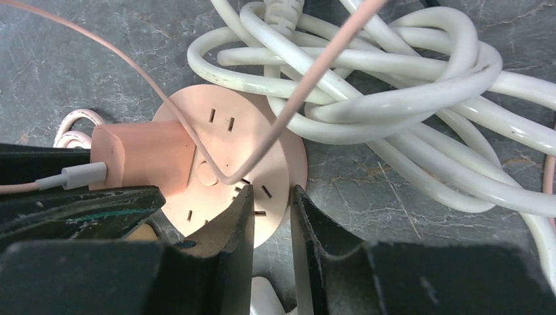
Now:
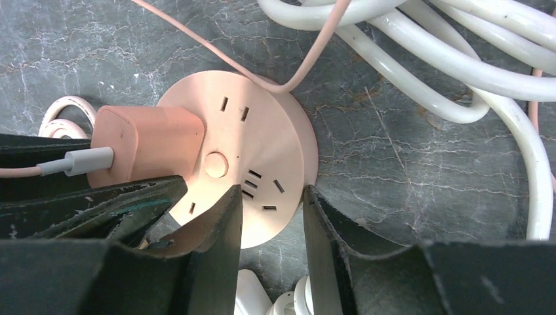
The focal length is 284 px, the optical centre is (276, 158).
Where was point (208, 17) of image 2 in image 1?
hidden
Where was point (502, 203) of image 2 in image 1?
hidden
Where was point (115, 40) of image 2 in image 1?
[139, 110]
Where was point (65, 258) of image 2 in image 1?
on the gripper
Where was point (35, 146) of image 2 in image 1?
moved
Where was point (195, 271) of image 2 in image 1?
on the gripper
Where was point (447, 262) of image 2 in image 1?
on the gripper
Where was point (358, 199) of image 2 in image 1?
hidden
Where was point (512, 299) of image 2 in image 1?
on the gripper
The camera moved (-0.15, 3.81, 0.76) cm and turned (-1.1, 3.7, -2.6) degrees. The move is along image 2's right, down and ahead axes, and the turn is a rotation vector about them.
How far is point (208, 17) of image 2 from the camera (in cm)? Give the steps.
Same point in image 1: hidden, so can't triangulate
Estimated depth ≈ 17.0 cm
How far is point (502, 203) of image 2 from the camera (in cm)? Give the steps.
Same point in image 1: hidden, so can't triangulate
Estimated depth ≈ 13.5 cm
